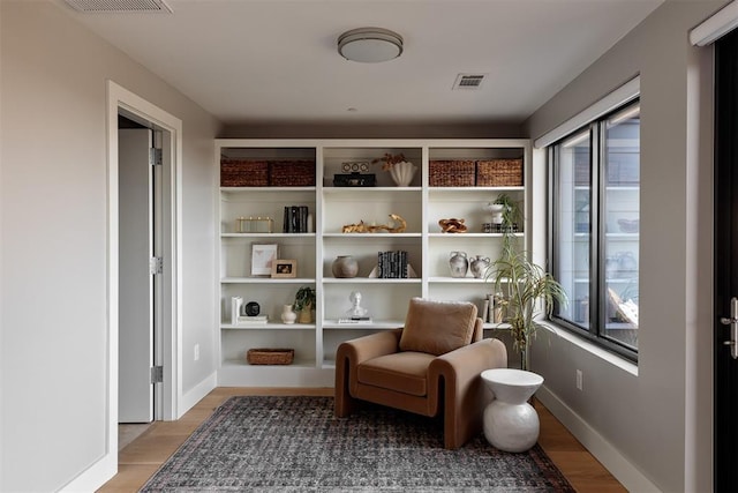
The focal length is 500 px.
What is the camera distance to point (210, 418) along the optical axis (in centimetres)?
364

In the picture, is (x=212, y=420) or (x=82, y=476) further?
(x=212, y=420)

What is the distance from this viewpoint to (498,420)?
3.05 m

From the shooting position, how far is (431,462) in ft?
9.58

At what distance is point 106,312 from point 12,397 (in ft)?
2.31

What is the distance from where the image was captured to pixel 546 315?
414 cm

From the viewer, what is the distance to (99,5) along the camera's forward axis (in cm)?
226

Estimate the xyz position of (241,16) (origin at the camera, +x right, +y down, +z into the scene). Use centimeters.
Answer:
(-62, -111, 243)

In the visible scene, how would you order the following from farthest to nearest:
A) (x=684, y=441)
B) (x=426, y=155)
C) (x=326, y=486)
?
(x=426, y=155), (x=326, y=486), (x=684, y=441)

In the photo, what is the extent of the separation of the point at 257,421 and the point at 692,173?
3.05 metres

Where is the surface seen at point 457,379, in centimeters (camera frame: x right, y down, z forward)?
(54, 81, 307)

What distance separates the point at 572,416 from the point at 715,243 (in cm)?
170

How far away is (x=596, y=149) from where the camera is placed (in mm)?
3256

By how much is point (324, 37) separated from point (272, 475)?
239cm

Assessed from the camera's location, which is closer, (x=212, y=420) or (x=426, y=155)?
(x=212, y=420)

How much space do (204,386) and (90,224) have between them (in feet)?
6.82

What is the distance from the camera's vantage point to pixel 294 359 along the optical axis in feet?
15.8

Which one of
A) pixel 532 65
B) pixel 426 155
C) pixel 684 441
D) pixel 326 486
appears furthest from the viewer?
pixel 426 155

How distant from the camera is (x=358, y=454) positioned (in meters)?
3.03

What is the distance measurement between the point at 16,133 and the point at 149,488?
184 centimetres

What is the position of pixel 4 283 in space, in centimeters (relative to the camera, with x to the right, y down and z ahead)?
(-145, 15, 199)

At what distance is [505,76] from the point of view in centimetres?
335

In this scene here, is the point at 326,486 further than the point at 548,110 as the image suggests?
No
